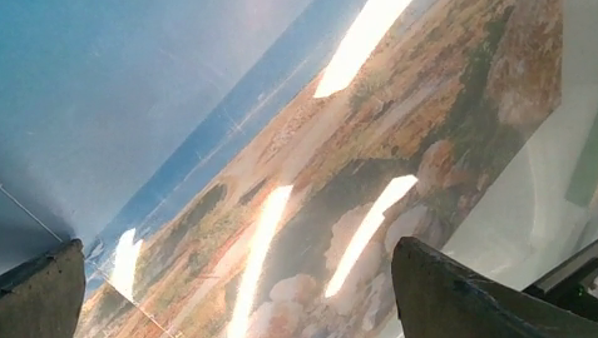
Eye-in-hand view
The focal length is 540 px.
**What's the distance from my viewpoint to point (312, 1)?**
0.164 m

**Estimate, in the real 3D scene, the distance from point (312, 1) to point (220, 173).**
0.060 m

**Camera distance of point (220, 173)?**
0.170 m

